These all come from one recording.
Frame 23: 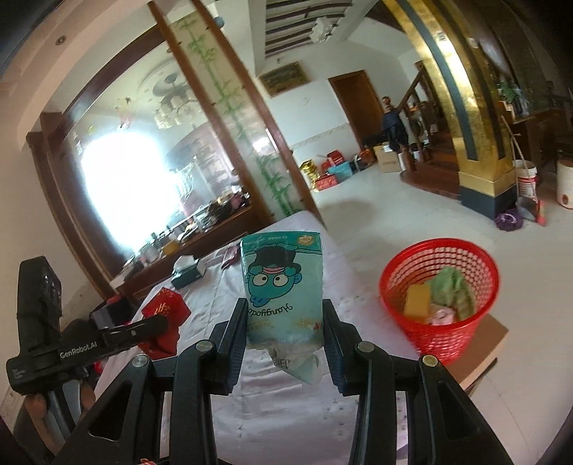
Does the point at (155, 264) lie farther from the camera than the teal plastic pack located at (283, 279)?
yes
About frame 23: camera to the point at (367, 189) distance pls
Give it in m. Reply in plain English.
It's roughly 3.06 m from the lens.
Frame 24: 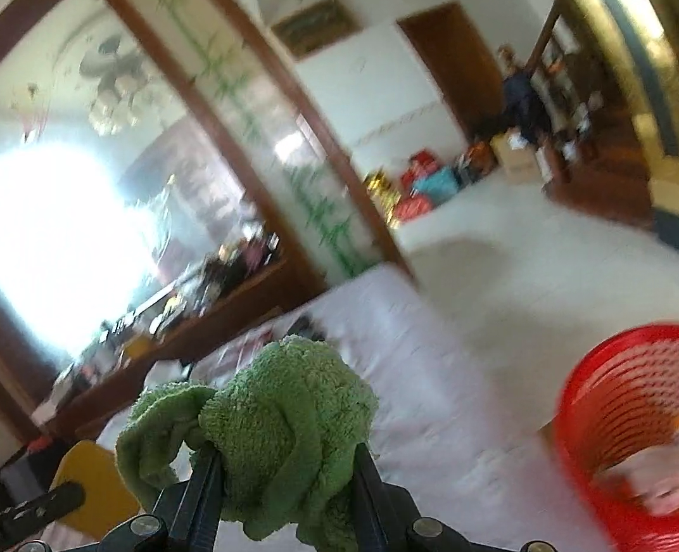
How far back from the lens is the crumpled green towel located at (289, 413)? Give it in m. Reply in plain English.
It's 0.10 m away.
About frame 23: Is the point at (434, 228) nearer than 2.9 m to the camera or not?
yes
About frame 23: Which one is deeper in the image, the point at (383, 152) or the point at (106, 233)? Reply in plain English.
Probably the point at (383, 152).
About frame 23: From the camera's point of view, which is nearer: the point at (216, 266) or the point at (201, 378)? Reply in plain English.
the point at (201, 378)
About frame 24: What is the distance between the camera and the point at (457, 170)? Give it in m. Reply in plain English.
Approximately 4.22 m.
